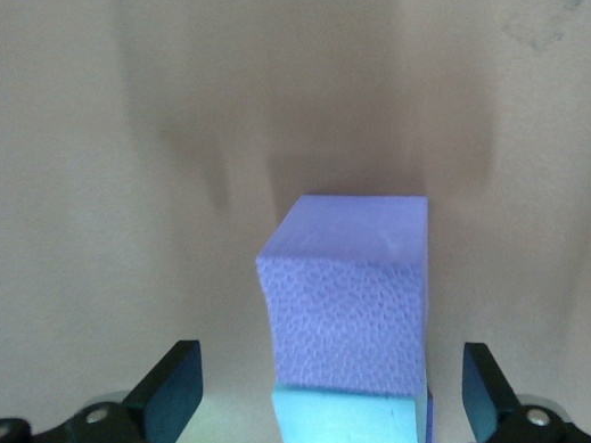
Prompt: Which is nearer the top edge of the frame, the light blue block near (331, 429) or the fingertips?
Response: The fingertips.

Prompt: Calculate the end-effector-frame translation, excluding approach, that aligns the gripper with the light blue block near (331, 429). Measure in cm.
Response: Left 0.1cm; down 3.4cm.

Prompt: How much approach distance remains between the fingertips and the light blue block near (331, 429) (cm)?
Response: ~1.4cm.

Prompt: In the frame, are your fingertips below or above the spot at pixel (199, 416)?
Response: Above.

